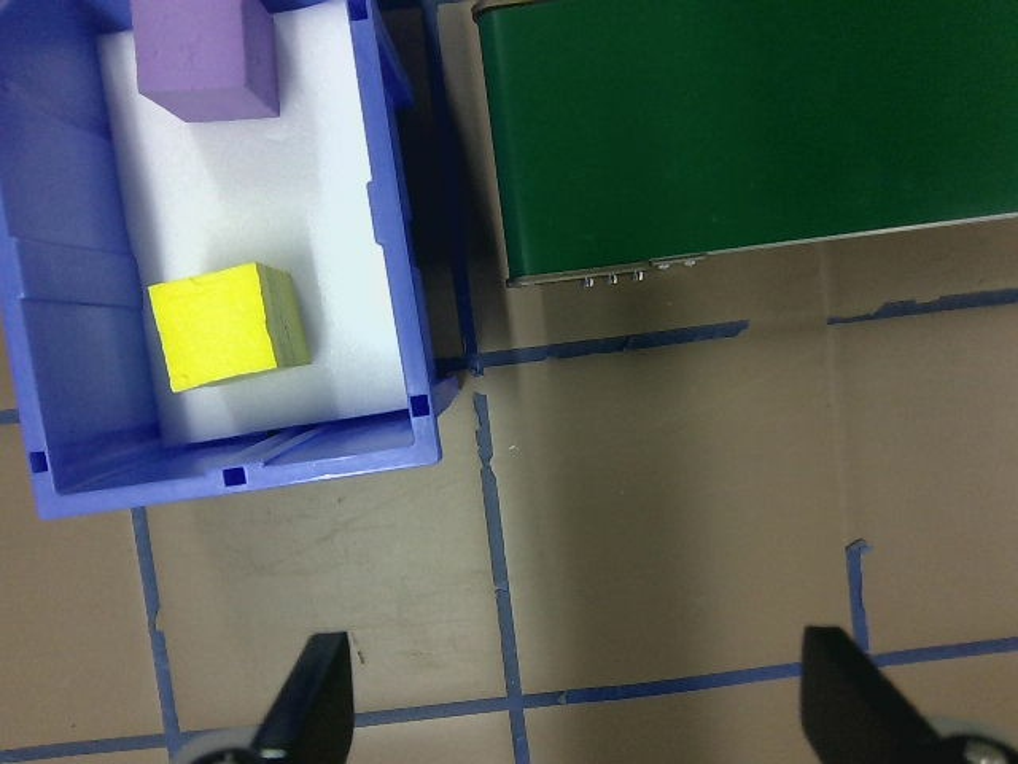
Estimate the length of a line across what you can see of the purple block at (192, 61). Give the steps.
Real size ≈ 7.6 cm
Opposite edges: (137, 61), (275, 61)
Size in pixels = 275 - 137 = 138 px
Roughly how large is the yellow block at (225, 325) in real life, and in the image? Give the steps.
Real size ≈ 8.0 cm
Opposite edges: (160, 341), (299, 308)
Size in pixels = sqrt((299 - 160)^2 + (341 - 308)^2) = 143 px
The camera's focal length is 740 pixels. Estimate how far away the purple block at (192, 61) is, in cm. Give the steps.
Depth = focal length * real size / size in pixels = 740 * 7.6 / 138 = 40.8 cm
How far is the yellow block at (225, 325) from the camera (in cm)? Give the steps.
Depth = focal length * real size / size in pixels = 740 * 8.0 / 143 = 41.4 cm
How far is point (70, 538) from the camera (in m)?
0.511
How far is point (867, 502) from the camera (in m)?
0.493
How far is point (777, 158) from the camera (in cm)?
40.8
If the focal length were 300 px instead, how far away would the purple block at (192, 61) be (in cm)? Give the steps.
Depth = focal length * real size / size in pixels = 300 * 7.6 / 138 = 16.5 cm
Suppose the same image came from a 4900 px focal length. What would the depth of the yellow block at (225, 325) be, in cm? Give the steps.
Depth = focal length * real size / size in pixels = 4900 * 8.0 / 143 = 274.1 cm
